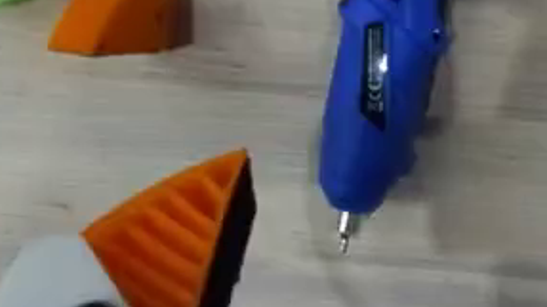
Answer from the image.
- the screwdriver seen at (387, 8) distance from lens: 32.3 centimetres.
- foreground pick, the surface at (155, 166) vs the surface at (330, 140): The surface at (330, 140).
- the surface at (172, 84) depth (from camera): 39.7 centimetres.
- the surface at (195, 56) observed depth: 39.1 centimetres.
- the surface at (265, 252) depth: 40.1 centimetres.
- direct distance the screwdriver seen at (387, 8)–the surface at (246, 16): 8.9 centimetres.
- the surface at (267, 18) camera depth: 37.8 centimetres.
